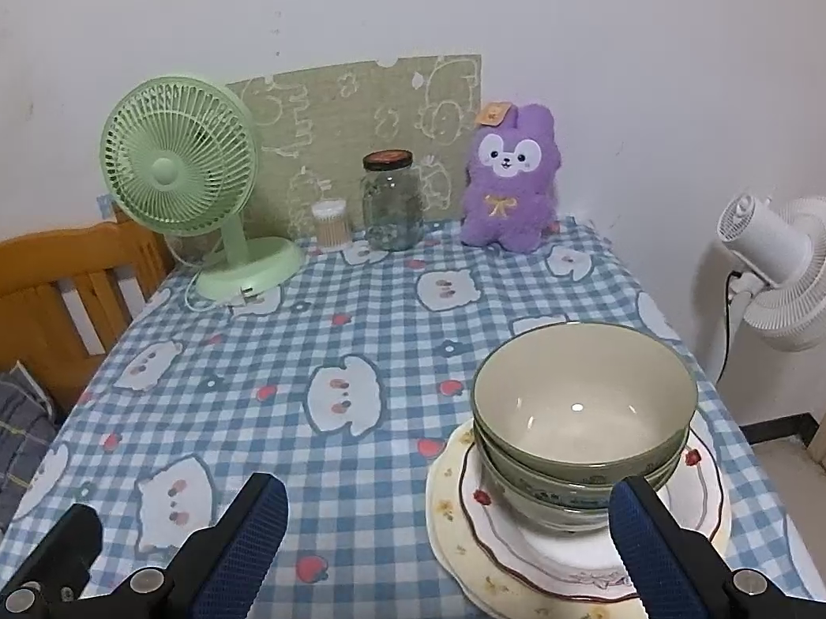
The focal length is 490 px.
[request] Would you say the purple plush toy is wider than 0.06 meters?
(a) No
(b) Yes
[reply] (b)
[request] I want to know how far the checked tablecloth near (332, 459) is from the white floor fan near (798, 269).
(a) 0.75 meters
(b) 3.36 meters
(c) 1.59 meters
[reply] (a)
[request] Which has the larger depth value, the purple plush toy or the red-rimmed white plate near (514, 542)?
(a) the red-rimmed white plate
(b) the purple plush toy
[reply] (b)
